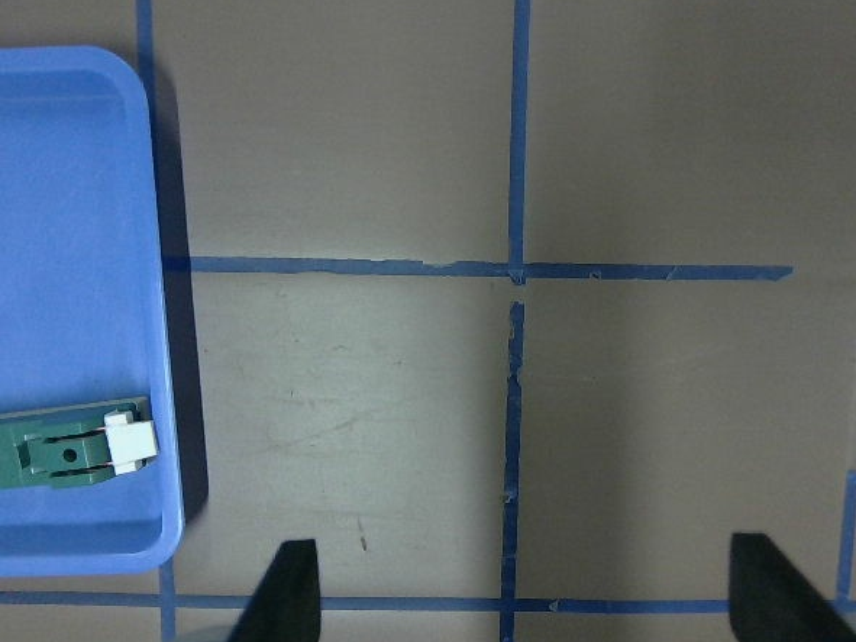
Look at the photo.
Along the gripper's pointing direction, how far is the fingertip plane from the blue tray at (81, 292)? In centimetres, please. approximately 29.4 cm
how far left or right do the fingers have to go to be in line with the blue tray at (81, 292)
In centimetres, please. 27.1 cm to the left
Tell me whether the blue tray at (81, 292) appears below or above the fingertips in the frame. above
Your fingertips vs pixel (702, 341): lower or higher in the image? lower
